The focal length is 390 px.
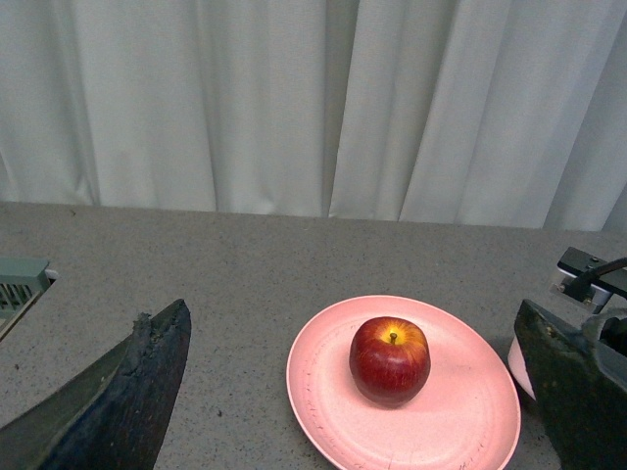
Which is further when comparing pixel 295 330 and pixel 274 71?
pixel 274 71

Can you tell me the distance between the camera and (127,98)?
59.3 cm

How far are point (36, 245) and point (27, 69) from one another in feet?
0.86

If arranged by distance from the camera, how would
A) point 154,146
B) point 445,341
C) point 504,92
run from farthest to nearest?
point 154,146 > point 504,92 > point 445,341

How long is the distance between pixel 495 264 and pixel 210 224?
1.531ft

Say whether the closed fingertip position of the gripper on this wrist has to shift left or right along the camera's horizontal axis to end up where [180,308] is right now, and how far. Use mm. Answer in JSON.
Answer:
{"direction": "left", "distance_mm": 42}

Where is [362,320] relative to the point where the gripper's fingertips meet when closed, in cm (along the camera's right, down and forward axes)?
(5.0, 7.7, 36.7)

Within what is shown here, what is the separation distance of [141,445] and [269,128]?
0.58m

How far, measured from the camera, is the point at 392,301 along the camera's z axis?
481 millimetres

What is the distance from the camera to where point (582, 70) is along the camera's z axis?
1.845 feet

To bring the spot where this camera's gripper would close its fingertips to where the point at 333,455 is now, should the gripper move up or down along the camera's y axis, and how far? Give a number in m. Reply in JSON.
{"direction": "down", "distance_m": 0.162}

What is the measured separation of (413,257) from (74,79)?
58.7cm

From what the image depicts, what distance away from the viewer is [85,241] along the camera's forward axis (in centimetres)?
60.5

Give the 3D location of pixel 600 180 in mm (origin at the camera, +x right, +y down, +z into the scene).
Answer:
(498, -105, 671)

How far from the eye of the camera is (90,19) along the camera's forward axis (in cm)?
53.5

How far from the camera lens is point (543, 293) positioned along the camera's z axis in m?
0.56

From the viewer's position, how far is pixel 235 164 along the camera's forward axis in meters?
0.66

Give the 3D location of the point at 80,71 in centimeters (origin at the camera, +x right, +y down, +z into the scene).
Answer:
(-34.4, -25.1, 57.5)

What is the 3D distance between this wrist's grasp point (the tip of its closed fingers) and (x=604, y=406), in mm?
55

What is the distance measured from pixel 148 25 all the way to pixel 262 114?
0.631 ft

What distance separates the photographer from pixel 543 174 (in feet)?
2.17

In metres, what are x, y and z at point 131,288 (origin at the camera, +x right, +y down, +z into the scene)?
(-0.242, 0.063, 0.521)

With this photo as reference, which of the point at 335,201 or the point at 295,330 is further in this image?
the point at 335,201

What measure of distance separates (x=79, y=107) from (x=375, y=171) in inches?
19.14

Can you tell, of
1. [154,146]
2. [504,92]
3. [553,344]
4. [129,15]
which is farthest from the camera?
[154,146]

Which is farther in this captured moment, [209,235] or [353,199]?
[353,199]

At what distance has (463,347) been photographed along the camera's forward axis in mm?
441
